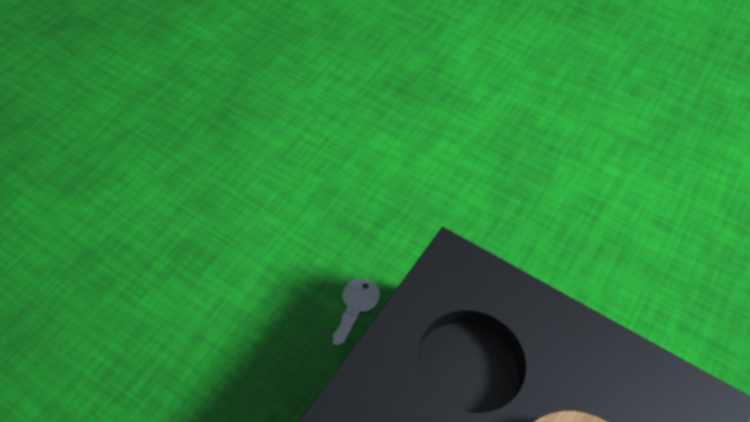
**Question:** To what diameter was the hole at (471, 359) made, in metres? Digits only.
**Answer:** 0.047

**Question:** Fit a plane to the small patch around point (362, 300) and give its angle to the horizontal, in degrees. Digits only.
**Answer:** 0

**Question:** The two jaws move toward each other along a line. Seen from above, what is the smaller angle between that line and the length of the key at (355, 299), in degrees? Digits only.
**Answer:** 72

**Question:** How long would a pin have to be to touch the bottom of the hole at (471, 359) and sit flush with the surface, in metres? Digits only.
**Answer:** 0.014

